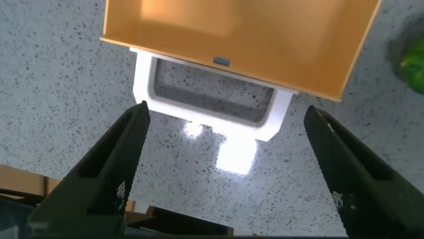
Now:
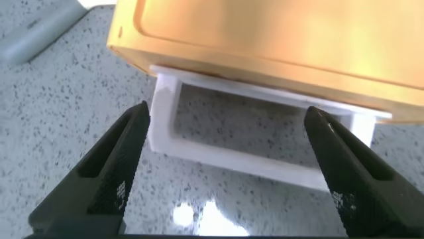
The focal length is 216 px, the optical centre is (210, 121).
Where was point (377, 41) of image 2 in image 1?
out of view
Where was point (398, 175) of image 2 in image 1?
on the gripper
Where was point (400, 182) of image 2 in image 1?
on the gripper
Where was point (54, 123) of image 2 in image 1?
out of view
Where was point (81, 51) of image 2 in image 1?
out of view
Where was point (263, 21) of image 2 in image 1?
out of view
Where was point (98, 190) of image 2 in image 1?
on the gripper
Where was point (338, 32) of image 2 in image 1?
out of view
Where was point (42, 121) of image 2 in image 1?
out of view
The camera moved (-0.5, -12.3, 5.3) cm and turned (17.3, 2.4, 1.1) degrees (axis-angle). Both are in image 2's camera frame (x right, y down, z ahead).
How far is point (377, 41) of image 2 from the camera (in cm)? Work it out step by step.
In image 1: out of view, so can't triangulate
Depth by eye ~ 10.7 cm
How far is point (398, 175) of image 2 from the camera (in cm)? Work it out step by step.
In image 1: it moves with the camera, so can't triangulate
Depth by eye ~ 7.8 cm
